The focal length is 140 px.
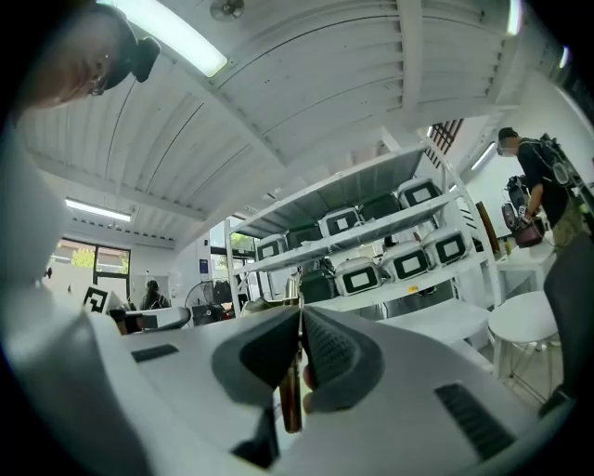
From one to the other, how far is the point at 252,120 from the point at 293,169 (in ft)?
2.717

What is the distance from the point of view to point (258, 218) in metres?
1.235

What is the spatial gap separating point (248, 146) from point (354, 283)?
6.325ft

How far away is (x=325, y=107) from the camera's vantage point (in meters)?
1.259

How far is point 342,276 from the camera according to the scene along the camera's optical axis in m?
0.996

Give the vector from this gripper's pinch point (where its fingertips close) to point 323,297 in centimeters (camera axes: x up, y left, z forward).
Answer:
(-42.6, -17.6, 94.9)

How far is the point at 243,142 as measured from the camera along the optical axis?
147.9cm

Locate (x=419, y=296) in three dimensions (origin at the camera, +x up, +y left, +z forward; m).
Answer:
(-1.181, -2.327, 2.184)

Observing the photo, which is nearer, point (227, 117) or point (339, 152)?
point (227, 117)

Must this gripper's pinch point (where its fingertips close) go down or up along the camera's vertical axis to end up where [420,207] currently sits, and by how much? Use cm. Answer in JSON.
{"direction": "up", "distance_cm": 22.9}

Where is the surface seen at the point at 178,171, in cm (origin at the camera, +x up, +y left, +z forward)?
(92.8, 175.6, 149.5)

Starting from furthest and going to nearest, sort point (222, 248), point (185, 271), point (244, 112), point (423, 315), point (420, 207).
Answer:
point (222, 248)
point (185, 271)
point (244, 112)
point (423, 315)
point (420, 207)

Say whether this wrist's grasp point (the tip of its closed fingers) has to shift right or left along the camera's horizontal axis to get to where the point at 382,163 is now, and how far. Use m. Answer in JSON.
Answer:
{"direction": "right", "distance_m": 0.582}

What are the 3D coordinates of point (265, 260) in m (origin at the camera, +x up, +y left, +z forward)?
(-0.190, 0.289, 1.081)

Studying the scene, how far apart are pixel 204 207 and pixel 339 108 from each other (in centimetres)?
279.9

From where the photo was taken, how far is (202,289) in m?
3.492

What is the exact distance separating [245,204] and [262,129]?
1244mm

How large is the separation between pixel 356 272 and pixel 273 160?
5.324ft

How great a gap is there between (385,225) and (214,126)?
1.904 m

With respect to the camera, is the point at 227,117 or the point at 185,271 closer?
the point at 227,117

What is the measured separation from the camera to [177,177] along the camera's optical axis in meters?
1.567

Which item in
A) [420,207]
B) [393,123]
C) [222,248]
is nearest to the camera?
[420,207]

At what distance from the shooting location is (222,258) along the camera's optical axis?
190.54 inches

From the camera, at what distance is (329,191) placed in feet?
3.693

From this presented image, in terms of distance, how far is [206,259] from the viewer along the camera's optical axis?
4108mm

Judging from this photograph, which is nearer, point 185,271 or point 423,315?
point 423,315

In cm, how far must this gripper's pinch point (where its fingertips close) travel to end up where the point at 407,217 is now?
90.5
